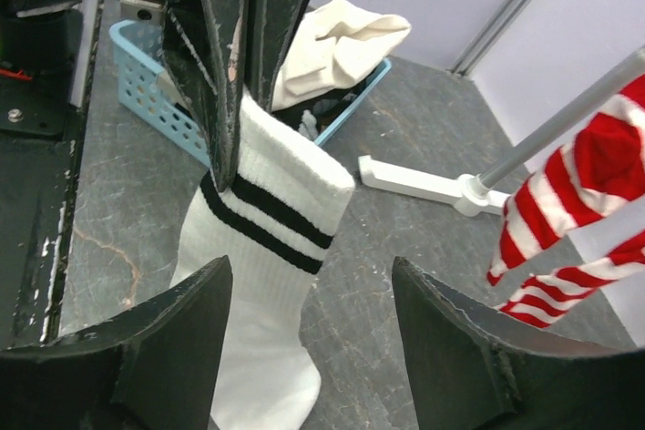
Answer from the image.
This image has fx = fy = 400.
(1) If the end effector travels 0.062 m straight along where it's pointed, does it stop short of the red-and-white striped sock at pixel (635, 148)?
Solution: yes
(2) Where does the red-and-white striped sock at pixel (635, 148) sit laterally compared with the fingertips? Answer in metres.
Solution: 0.197 to the right
